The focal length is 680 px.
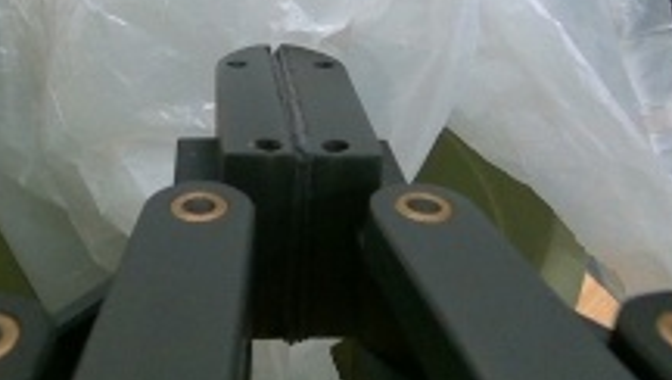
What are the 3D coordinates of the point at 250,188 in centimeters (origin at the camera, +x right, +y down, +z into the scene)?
(-1.1, 0.0, 8.7)

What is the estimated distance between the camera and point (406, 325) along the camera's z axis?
0.072m

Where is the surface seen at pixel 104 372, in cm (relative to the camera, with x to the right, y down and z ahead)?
(-1.9, 1.5, 5.3)

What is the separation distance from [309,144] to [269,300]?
2.2 centimetres

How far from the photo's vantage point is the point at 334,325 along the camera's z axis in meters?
0.097

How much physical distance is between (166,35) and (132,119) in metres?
0.021

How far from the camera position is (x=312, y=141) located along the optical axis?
0.091m

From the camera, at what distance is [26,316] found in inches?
2.33

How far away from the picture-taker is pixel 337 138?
3.66 inches

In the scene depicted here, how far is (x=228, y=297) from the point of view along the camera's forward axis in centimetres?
6.2

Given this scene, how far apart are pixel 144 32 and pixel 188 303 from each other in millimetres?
101

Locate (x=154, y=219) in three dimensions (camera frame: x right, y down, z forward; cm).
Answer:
(-2.0, 0.3, 7.1)

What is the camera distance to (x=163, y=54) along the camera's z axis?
0.482ft

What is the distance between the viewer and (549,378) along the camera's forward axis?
0.191ft

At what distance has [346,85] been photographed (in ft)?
0.371

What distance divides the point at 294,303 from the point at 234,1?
78 mm
